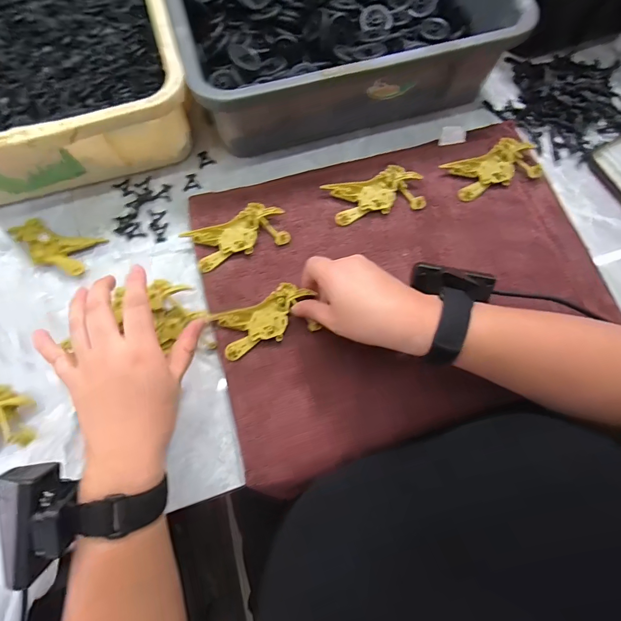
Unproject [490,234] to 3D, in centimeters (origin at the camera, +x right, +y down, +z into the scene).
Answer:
(19.4, -8.2, 40.7)

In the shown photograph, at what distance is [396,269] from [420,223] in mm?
64

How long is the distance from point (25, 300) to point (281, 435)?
0.264 m

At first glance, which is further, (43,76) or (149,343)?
(43,76)

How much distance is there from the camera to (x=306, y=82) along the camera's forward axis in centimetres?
37.1

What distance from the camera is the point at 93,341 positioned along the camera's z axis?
0.283 m

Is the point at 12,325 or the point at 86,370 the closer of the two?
the point at 86,370

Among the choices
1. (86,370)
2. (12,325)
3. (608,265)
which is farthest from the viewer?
(608,265)

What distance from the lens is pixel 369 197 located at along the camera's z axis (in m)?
0.413

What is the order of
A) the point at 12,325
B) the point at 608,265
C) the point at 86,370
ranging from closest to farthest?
the point at 86,370 → the point at 12,325 → the point at 608,265

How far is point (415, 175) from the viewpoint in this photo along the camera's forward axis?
415 millimetres

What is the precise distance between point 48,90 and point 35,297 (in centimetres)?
23.2

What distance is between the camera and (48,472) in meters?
0.259

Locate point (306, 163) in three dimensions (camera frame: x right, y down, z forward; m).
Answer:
(-0.005, -0.169, 0.434)

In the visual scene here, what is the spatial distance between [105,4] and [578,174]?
23.04 inches

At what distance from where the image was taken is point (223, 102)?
366 mm

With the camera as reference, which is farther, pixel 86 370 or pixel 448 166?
pixel 448 166

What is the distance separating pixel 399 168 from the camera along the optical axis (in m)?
0.416

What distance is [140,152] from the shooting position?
40.0 cm

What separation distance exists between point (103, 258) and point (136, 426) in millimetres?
219

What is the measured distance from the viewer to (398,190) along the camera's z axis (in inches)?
16.38

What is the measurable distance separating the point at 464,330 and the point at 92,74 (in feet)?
1.575

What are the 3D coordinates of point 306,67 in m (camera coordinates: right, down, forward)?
(-0.004, -0.262, 0.407)
